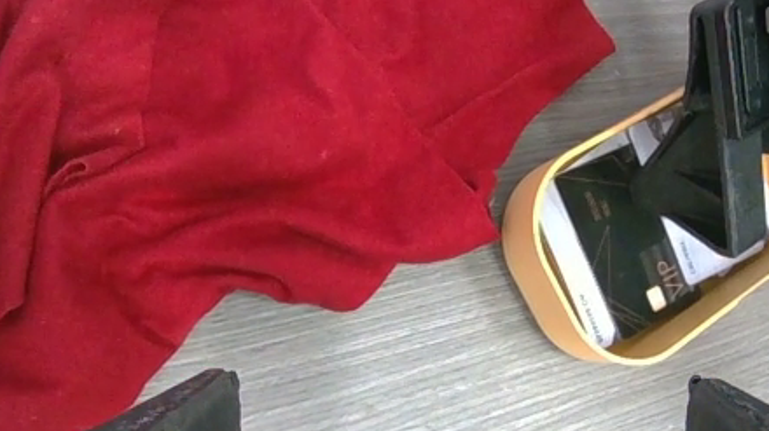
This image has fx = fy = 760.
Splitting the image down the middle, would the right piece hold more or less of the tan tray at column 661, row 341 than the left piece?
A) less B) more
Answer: B
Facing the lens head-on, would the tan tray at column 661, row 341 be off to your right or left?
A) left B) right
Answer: A
